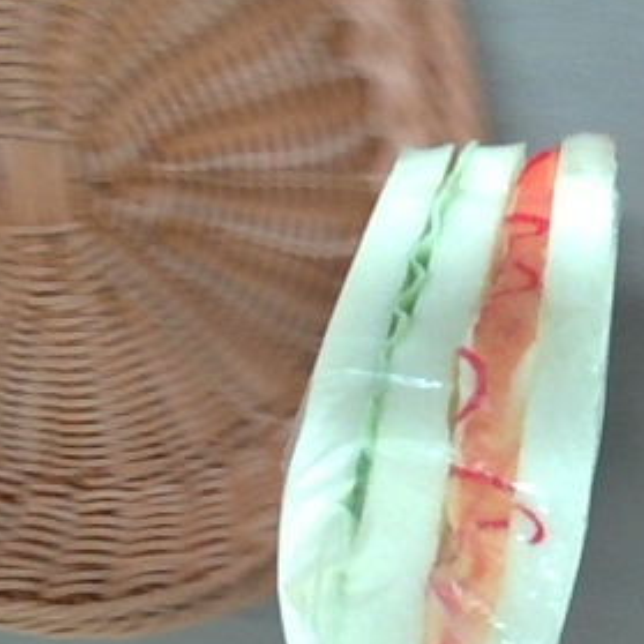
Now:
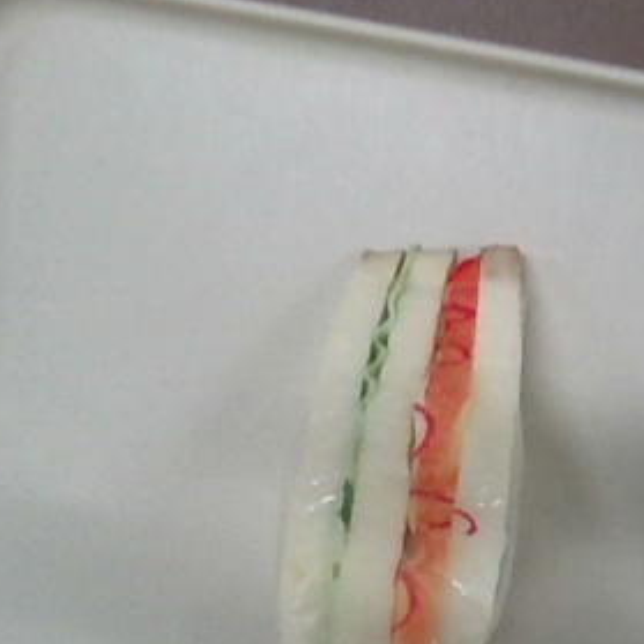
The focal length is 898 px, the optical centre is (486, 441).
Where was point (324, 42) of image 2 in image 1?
out of view
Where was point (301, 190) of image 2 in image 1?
out of view
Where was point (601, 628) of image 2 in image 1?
out of view
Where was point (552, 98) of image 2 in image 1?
out of view
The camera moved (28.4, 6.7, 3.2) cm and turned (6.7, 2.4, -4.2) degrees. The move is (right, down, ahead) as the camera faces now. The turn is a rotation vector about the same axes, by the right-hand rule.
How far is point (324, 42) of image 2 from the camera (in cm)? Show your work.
Match in image 1: out of view, so can't triangulate
Estimated depth: about 24.6 cm
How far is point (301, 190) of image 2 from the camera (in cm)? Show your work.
Match in image 1: out of view, so can't triangulate
Estimated depth: about 25.4 cm
